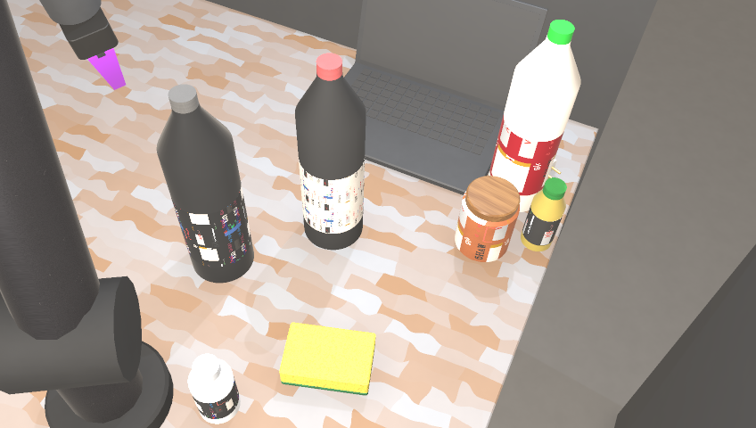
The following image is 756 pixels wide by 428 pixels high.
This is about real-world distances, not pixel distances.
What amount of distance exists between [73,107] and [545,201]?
803 millimetres

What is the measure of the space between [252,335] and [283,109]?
17.32 inches

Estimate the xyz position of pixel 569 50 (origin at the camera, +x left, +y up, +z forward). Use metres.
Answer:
(-0.240, 0.205, 0.844)

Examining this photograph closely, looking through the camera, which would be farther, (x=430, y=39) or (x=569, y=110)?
(x=430, y=39)

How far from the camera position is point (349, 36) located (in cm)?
134.9

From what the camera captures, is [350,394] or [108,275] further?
[108,275]

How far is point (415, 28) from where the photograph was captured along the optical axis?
3.778ft

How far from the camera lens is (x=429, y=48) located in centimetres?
116.2

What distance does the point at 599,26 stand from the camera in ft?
3.609

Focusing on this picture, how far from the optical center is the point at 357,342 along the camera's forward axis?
85.7cm

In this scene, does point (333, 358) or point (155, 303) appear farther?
point (155, 303)

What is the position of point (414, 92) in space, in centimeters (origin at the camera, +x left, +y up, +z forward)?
(-6.6, 21.6, 119.1)

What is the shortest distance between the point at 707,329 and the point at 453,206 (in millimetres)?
630

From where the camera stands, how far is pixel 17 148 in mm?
535

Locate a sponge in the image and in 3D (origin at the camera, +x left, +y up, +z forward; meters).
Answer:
(328, 358), at (0.062, -0.181, 0.842)

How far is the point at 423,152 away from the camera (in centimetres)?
110.0

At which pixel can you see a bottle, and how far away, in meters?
(545,216), 0.934 meters

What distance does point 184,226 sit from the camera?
855mm

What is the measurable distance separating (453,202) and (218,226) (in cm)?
37.9
